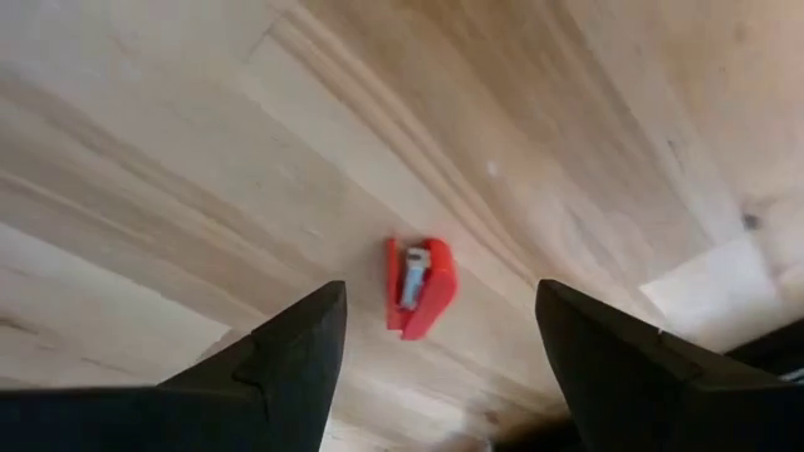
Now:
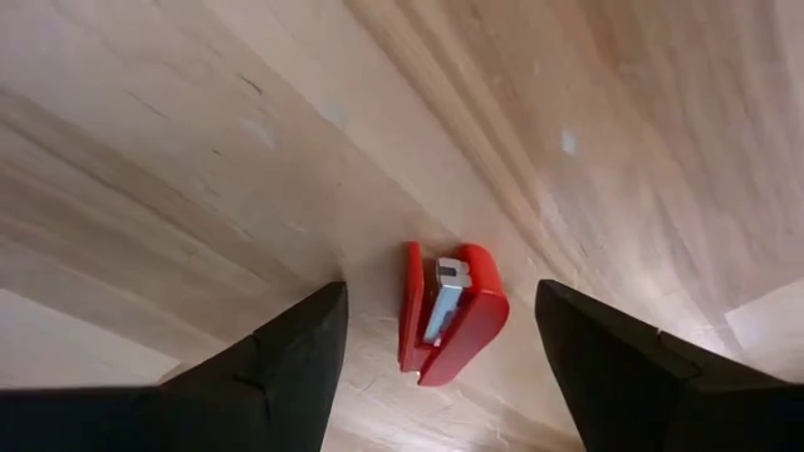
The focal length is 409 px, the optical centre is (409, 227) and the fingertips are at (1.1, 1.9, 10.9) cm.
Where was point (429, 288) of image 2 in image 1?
[402, 269]
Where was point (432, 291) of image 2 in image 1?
[405, 271]
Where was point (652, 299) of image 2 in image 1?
[582, 277]
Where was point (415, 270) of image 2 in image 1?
[393, 257]
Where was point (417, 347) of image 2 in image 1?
[397, 311]
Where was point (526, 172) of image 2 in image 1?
[467, 191]
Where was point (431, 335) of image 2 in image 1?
[406, 302]
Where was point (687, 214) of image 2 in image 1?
[592, 215]
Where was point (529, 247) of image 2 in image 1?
[475, 240]
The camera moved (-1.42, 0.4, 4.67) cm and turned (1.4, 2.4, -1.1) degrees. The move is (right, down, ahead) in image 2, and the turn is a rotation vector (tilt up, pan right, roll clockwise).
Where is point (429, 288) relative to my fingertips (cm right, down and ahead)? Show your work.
In image 1: (402, 269)
Lens distortion: small
Corrected for the turn = (402, 269) rotated by (-1.4, -2.4, 1.1) degrees = (384, 279)
Disparity in x = 384 - 429 = -45 px
Pixels from centre = 384 - 409 = -25 px
Depth = (focal length * move right - pixels from centre * move ahead) / disparity = (409 * (-1.42) - (-25) * 4.67) / (-45) = (-580.78 - (-116.75)) / (-45) = -464.03 / (-45) = 10.3 cm
Right of the camera = (x - centre x) * depth / focal length = (429 - 409) * 10.3 / 409 = 0.5 cm
Down from the camera = (y - centre y) * depth / focal length = (288 - 227) * 10.3 / 409 = 1.5 cm
From the fingertips = (right, down, depth) - fingertips = (0.5, 1.5, 10.3) - (1.1, 1.9, 10.9) = (-0.6, -0.4, -0.6) cm
Between the fingers? yes
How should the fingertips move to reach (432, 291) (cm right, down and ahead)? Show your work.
In image 1: (405, 271)
Lens distortion: small
Corrected for the turn = (405, 271) rotated by (-1.4, -2.4, 1.1) degrees = (387, 281)
Disparity in x = 387 - 432 = -45 px
Pixels from centre = 387 - 409 = -22 px
Depth = (focal length * move right - pixels from centre * move ahead) / disparity = (409 * (-1.42) - (-22) * 4.67) / (-45) = (-580.78 - (-102.74)) / (-45) = -478.04 / (-45) = 10.6 cm
Right of the camera = (x - centre x) * depth / focal length = (432 - 409) * 10.6 / 409 = 0.6 cm
Down from the camera = (y - centre y) * depth / focal length = (291 - 227) * 10.6 / 409 = 1.7 cm
From the fingertips = (right, down, depth) - fingertips = (0.6, 1.7, 10.6) - (1.1, 1.9, 10.9) = (-0.5, -0.2, -0.3) cm
Between the fingers? yes
